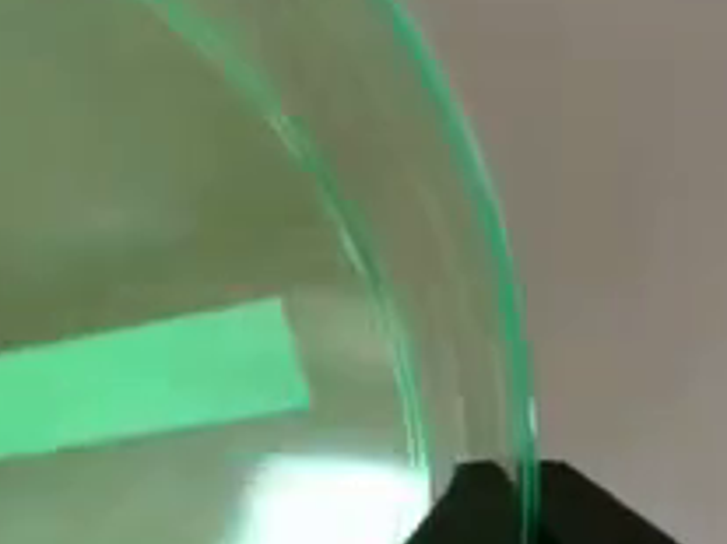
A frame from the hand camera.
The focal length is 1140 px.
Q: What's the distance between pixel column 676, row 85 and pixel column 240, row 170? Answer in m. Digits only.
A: 0.051
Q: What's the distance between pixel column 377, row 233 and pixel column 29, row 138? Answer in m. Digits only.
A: 0.042
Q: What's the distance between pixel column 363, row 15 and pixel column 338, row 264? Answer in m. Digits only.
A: 0.030
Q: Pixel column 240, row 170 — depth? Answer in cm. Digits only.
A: 13.4
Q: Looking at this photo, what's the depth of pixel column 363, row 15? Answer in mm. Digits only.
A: 128
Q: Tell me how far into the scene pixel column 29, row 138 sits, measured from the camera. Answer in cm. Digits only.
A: 13.2
